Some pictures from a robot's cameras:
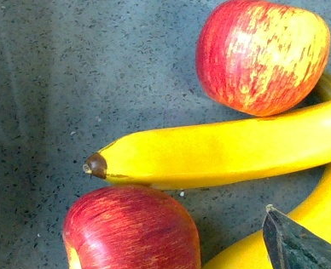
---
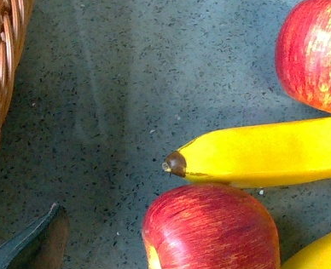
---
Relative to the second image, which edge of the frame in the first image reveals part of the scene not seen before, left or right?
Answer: right
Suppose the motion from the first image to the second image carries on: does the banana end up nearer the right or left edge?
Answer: right
